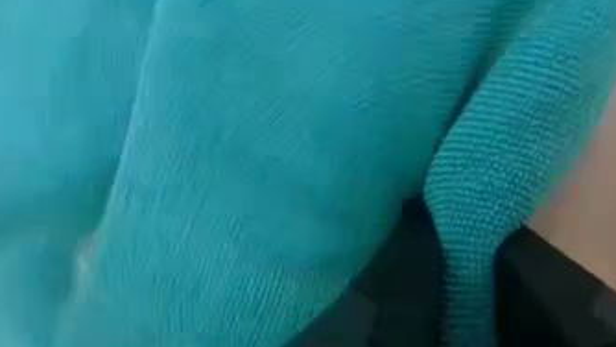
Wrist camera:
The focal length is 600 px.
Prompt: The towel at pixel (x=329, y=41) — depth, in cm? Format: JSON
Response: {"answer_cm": 11.0}

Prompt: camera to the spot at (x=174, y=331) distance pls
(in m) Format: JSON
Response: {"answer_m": 0.117}

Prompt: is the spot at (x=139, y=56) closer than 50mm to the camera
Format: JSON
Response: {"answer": false}

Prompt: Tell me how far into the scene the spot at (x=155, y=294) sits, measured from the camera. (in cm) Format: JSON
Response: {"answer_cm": 11.8}

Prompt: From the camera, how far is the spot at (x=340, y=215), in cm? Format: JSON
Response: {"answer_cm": 11.1}

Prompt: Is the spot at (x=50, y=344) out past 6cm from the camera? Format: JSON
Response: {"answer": true}

